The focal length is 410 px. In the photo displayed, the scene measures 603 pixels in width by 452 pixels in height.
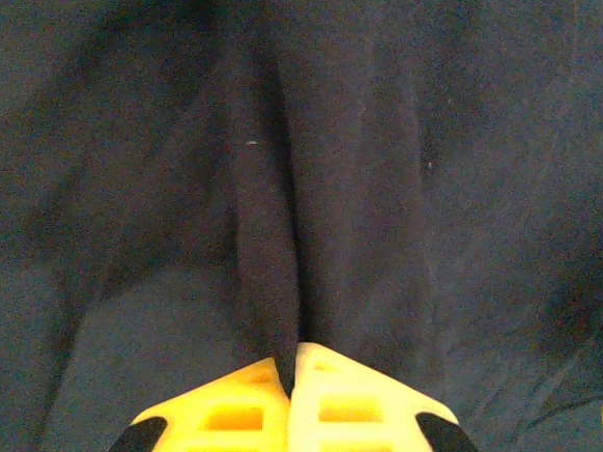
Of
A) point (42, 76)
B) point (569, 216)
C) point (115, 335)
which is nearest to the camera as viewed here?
point (42, 76)

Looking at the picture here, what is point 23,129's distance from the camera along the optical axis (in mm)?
103

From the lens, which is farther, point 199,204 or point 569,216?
point 569,216

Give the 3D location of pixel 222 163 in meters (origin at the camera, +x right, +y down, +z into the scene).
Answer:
(-0.023, -0.018, 0.116)

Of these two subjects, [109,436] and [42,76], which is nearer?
[42,76]

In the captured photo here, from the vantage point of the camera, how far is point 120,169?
0.11 meters

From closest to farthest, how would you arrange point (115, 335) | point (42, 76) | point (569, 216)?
point (42, 76) < point (115, 335) < point (569, 216)

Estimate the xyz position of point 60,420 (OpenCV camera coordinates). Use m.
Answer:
(-0.075, 0.061, 0.125)

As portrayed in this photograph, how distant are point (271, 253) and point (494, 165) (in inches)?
3.13

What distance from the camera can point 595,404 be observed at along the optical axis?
0.580 ft

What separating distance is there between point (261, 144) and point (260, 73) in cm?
1.9

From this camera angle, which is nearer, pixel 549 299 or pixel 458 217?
pixel 458 217

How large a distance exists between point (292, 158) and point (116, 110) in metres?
0.05

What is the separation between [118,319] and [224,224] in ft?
0.14

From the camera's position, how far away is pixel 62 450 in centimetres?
12.8

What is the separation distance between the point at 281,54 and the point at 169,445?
9.0 centimetres

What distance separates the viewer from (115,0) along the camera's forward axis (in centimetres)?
9.9

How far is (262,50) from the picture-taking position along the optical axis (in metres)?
0.11

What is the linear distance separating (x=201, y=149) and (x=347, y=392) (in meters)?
0.08

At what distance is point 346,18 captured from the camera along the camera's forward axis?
10.5 centimetres

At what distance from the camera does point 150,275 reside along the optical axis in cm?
12.2

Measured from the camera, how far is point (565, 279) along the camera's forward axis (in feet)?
0.51

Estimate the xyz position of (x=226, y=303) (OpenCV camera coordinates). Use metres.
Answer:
(-0.024, 0.024, 0.129)
